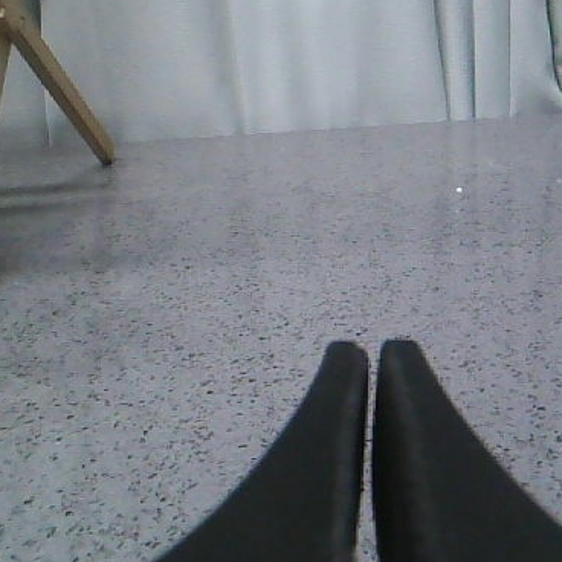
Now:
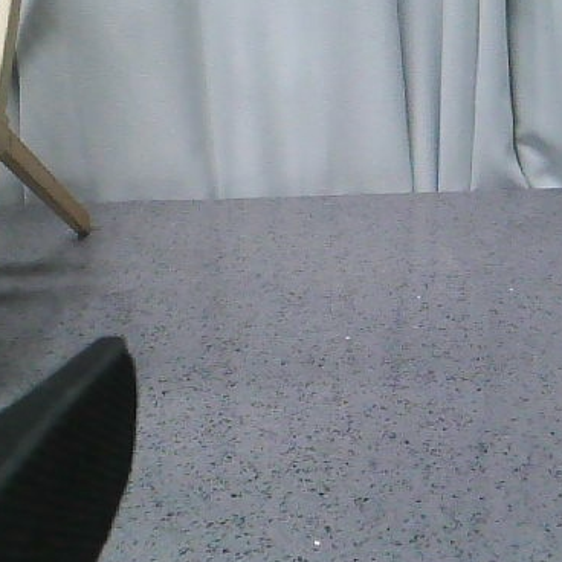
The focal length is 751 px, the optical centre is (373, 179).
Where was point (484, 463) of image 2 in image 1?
[540, 305]
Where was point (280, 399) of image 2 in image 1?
[311, 267]
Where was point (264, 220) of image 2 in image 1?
[294, 146]
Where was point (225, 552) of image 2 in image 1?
[251, 381]
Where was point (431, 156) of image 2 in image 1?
[466, 81]
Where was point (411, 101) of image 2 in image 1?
[442, 23]
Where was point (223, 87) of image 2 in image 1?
[247, 14]
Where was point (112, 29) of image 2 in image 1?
out of view
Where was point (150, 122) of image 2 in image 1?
[173, 53]
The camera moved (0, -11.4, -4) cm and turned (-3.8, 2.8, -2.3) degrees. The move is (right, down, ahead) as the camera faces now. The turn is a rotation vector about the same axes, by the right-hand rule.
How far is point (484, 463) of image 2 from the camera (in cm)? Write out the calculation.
In image 1: (540, 305)
Lens distortion: small
Corrected for the turn = (540, 305) rotated by (3.8, -2.8, 2.3) degrees = (496, 259)
Parallax in y = 259 − 463 = -204 px
Pixels from centre = 259 − 179 = 80 px
Depth = (focal length × move down − pixels from centre × move ahead) ÷ parallax = (751 × (-11.4) − 80 × (-4)) ÷ (-204) = (-8561.4 − (-320)) ÷ (-204) = -8241.4 ÷ (-204) = 40.4 cm
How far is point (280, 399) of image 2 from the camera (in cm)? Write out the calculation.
In image 1: (311, 267)
Lens distortion: small
Corrected for the turn = (311, 267) rotated by (3.8, -2.8, 2.3) degrees = (272, 214)
Parallax in y = 214 − 399 = -185 px
Pixels from centre = 214 − 179 = 35 px
Depth = (focal length × move down − pixels from centre × move ahead) ÷ parallax = (751 × (-11.4) − 35 × (-4)) ÷ (-185) = (-8561.4 − (-140)) ÷ (-185) = -8421.4 ÷ (-185) = 45.5 cm
